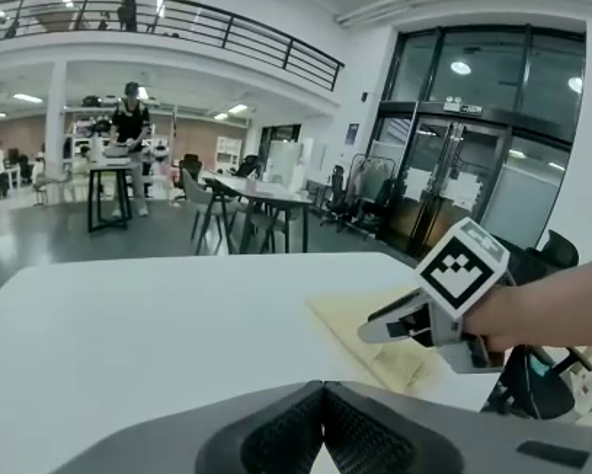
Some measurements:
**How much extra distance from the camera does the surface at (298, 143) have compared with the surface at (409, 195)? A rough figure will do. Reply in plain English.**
With the surface at (409, 195) set to zero depth, the surface at (298, 143) sits at 1.8m.

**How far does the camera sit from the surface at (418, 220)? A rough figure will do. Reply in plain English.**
The surface at (418, 220) is at a depth of 3.6m.

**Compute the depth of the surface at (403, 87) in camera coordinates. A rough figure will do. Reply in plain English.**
The camera is separated from the surface at (403, 87) by 3.9m.

